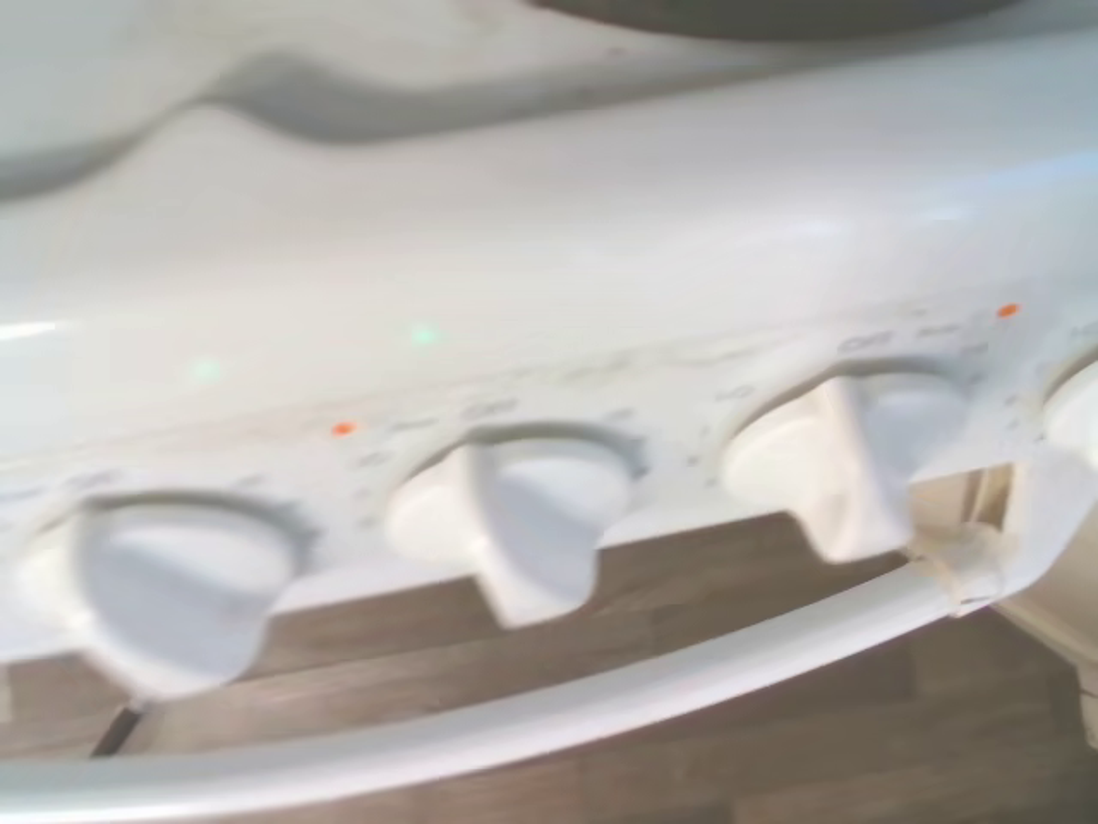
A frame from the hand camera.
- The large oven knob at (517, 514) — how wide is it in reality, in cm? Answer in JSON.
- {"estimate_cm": 3.0}
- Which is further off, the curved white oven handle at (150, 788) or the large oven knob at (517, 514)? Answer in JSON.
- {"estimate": "curved white oven handle"}
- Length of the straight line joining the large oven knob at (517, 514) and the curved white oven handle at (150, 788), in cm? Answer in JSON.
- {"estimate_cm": 16.5}
